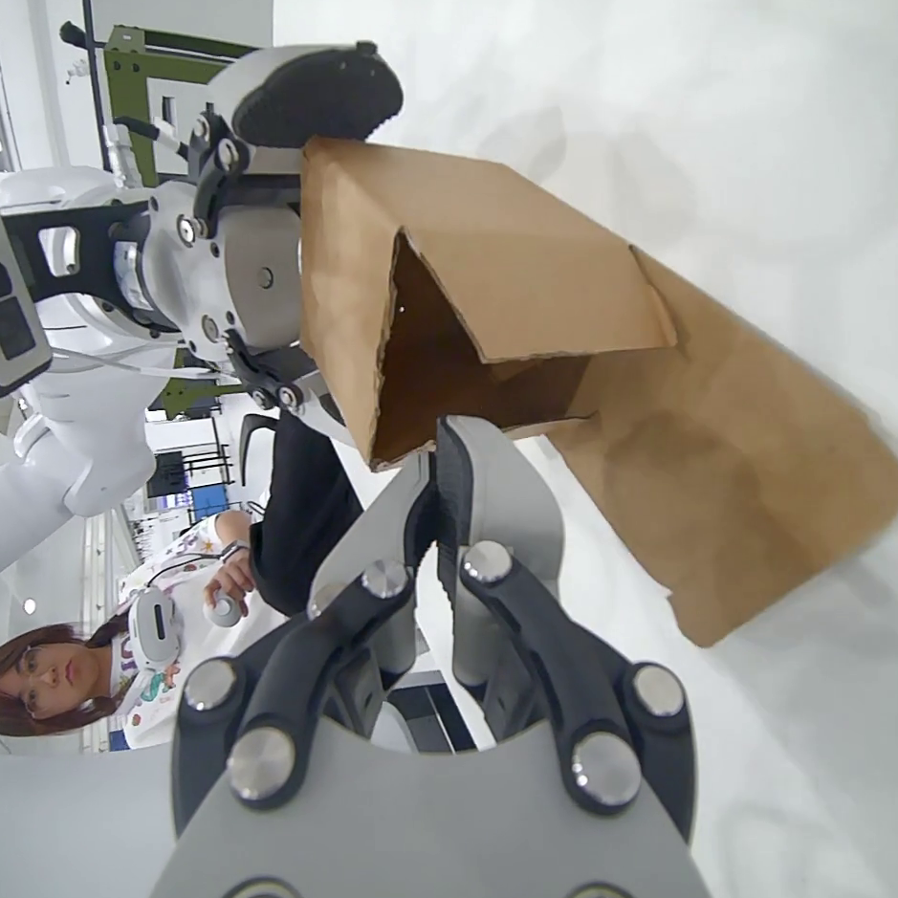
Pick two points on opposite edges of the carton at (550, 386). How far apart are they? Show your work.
Physical size ~ 19.1 cm
Edge pixels: (302, 231), (832, 563)
Size in pixels = sqrt((832 - 302)**2 + (563 - 231)**2) = 625 px
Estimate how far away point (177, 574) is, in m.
0.93
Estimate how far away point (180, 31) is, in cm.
111.0
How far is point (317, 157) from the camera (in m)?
0.14
